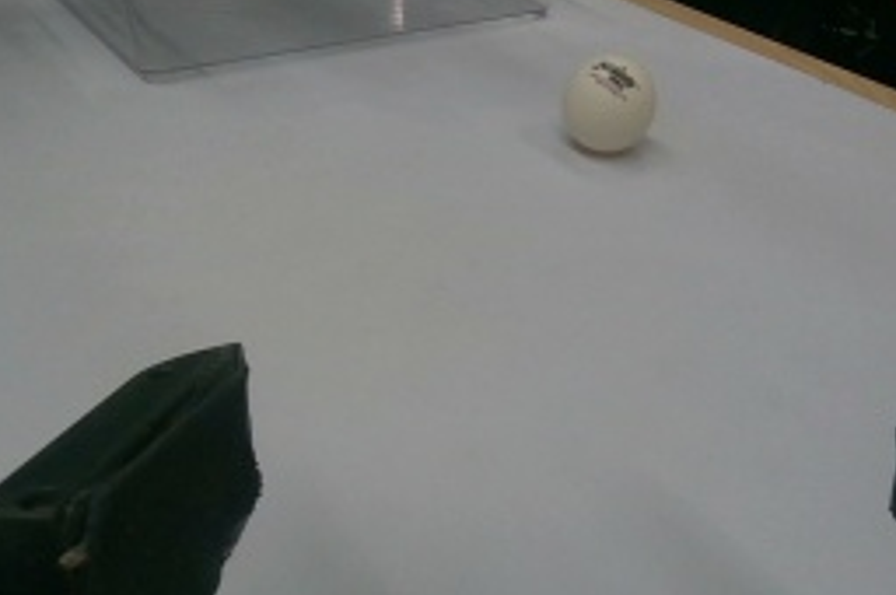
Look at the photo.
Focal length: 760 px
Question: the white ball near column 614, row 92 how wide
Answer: Roughly 3.5 centimeters.

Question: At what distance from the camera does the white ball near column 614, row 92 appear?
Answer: I'd say 30.3 centimeters.

